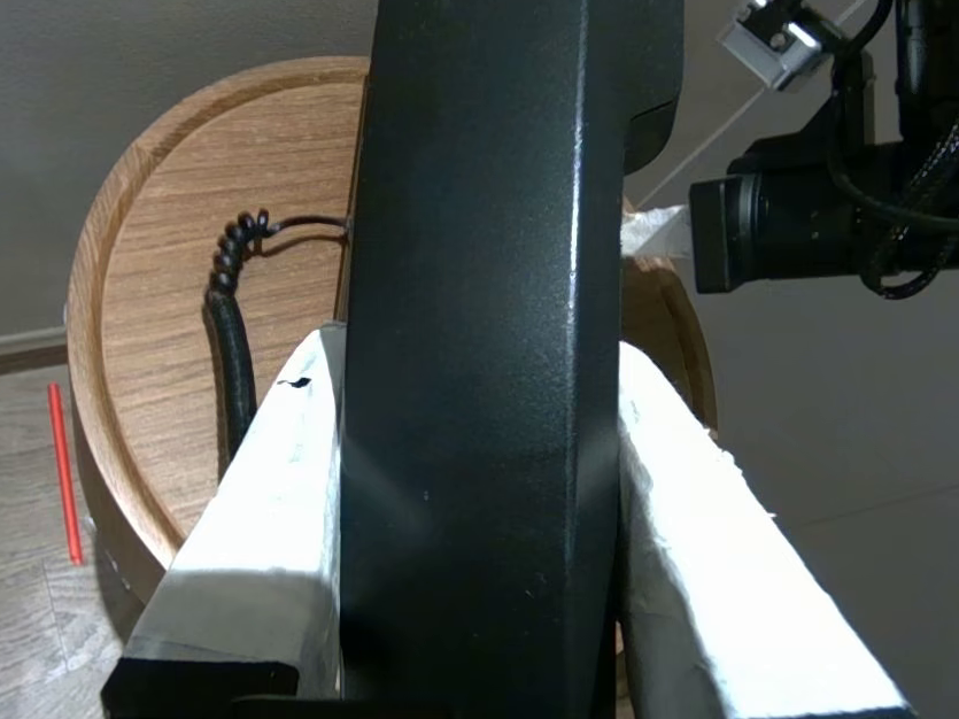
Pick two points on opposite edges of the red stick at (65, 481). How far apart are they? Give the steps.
True size: about 24.5 cm
Edges: (52, 382), (76, 565)
Size in pixels = sqrt((76 - 52)^2 + (565 - 382)^2) = 185 px
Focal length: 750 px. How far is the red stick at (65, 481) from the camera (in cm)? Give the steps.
Distance from the camera = focal length * true size / size in pixels = 750 * 24.5 / 185 = 99.3 cm
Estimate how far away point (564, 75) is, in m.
0.093
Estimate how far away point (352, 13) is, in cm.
59.4
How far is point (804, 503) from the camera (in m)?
0.975
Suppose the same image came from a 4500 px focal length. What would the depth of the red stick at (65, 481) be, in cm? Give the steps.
Distance from the camera = focal length * true size / size in pixels = 4500 * 24.5 / 185 = 595.9 cm
